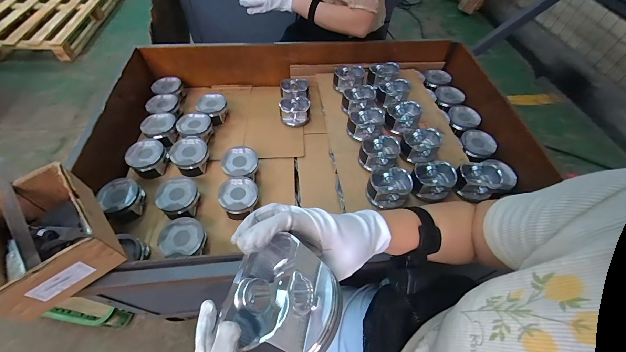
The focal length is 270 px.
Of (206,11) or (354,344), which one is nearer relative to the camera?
(354,344)

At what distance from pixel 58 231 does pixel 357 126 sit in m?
0.62

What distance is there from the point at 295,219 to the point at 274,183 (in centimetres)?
49.6

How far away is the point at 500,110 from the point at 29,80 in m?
2.74

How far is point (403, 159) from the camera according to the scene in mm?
712

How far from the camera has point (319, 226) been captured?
0.849 feet

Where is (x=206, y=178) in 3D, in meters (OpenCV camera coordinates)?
(-0.282, 0.007, 0.725)

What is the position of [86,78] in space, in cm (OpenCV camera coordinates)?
(-152.4, -65.9, 184.3)

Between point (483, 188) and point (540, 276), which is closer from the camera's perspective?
point (540, 276)

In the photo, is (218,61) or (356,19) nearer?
(356,19)

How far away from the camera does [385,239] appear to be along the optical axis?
0.29 metres

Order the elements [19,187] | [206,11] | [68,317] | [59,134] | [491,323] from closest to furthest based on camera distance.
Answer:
[491,323], [19,187], [68,317], [206,11], [59,134]

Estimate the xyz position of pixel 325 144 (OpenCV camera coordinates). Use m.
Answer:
(0.038, -0.096, 0.830)

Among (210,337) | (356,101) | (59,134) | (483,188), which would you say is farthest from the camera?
(59,134)

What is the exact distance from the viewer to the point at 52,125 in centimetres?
152.3

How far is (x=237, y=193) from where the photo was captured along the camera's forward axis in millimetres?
651

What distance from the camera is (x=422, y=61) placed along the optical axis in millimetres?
1002

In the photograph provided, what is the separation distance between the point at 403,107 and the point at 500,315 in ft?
2.06

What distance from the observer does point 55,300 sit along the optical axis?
0.41m

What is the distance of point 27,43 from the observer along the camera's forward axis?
5.939 feet

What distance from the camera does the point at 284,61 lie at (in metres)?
0.93

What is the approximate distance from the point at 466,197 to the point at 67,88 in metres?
2.43

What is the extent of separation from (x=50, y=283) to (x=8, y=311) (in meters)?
0.05
